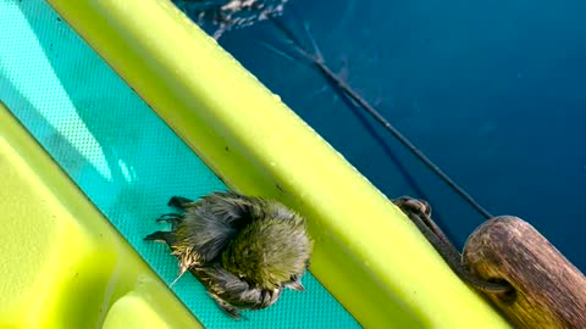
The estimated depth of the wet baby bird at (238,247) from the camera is 68.9 cm.
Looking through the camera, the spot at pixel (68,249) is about 74.3 cm away.
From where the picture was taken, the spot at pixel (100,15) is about 79.8 cm away.
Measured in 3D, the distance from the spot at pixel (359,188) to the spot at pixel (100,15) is 22.7 cm.
